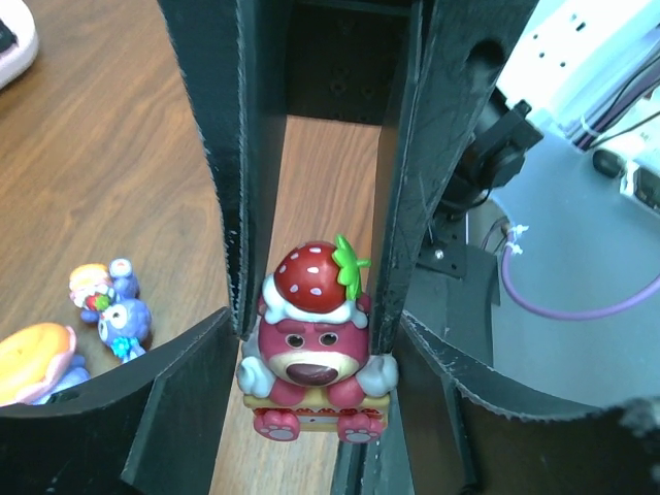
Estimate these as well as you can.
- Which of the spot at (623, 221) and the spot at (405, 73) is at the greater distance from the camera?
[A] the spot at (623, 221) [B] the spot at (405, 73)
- A
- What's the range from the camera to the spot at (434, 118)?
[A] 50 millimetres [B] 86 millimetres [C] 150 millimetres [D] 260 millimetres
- B
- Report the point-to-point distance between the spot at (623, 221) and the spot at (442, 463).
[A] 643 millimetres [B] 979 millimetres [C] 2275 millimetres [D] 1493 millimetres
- A
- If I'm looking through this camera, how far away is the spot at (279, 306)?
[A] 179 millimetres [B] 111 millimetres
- B
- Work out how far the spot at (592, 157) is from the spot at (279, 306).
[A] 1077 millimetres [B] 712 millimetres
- B
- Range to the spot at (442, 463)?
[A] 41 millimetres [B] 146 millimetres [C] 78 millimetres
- C
